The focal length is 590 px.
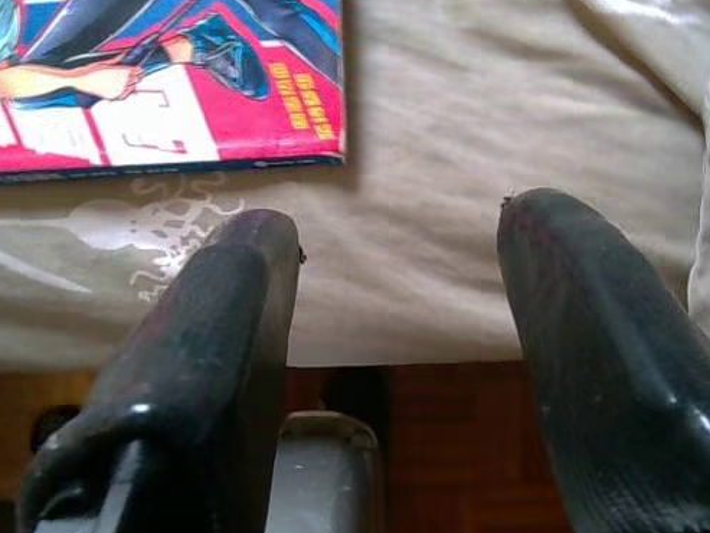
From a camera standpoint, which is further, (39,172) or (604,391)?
(39,172)

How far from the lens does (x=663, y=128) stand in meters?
0.235

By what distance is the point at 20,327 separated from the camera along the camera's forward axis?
28.1cm

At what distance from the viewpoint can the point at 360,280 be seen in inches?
9.99

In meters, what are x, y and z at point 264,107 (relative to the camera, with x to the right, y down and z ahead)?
(-0.038, -0.066, 0.244)

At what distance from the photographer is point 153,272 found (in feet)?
0.854

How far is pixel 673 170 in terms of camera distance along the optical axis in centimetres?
23.4

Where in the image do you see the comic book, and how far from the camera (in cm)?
[131, 61], 25.1 cm

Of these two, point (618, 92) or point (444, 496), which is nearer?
point (618, 92)

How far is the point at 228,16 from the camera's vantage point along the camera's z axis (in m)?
0.245

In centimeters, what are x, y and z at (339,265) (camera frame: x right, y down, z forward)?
(-0.7, 0.0, 25.3)

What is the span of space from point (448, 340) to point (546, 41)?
135 millimetres

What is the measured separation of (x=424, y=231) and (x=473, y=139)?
0.146ft

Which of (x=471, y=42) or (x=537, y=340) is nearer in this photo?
(x=537, y=340)

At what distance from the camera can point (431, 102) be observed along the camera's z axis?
248 mm

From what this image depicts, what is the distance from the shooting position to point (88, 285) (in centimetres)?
26.5

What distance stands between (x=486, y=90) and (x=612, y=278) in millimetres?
198

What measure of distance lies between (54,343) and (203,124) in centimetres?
13.0
